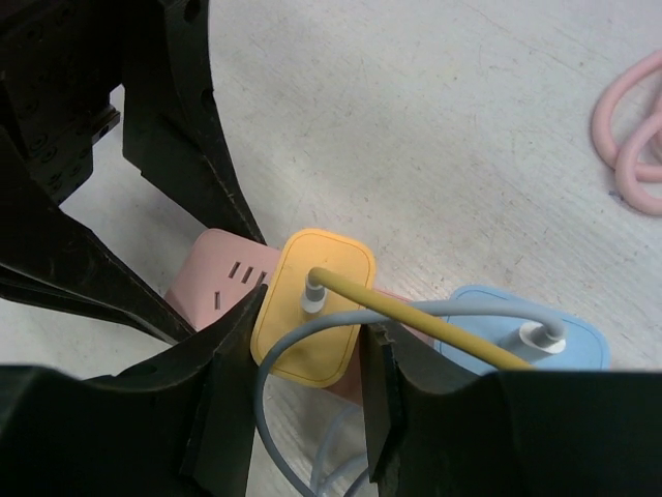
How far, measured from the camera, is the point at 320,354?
0.107 metres

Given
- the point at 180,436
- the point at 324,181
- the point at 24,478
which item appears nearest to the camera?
the point at 24,478

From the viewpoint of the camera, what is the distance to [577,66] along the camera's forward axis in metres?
0.203

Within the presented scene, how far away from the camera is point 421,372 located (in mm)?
77

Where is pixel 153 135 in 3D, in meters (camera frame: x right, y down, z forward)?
(-0.067, -0.045, 0.151)

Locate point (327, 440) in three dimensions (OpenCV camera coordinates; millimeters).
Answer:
(-2, 81, 177)

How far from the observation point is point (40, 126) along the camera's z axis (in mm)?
112

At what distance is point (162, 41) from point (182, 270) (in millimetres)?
93

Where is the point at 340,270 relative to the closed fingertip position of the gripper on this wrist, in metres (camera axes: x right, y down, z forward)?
(0.009, -0.012, -0.035)

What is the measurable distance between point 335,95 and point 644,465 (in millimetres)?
220

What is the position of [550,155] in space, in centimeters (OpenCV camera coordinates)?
(10.6, -4.8, 19.4)

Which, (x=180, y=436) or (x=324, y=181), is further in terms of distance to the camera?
(x=324, y=181)

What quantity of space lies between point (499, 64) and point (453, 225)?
9.2 centimetres

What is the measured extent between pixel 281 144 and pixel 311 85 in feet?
0.128

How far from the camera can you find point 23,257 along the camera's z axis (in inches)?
3.93

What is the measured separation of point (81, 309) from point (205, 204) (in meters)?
0.063

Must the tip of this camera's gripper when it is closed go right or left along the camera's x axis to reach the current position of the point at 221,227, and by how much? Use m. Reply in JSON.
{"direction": "left", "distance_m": 0.043}

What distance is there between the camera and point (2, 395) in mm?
33

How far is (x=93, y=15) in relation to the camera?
0.328ft

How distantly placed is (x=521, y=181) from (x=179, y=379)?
180 mm

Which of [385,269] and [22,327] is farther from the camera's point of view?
[22,327]

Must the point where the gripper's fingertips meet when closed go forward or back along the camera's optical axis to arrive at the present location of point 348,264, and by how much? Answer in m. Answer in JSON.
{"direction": "back", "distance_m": 0.034}

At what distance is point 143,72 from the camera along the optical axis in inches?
4.94

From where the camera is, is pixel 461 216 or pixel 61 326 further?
pixel 61 326

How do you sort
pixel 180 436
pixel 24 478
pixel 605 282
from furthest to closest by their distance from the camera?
pixel 605 282, pixel 180 436, pixel 24 478

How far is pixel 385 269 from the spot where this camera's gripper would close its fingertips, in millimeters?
56

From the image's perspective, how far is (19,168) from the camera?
0.087m
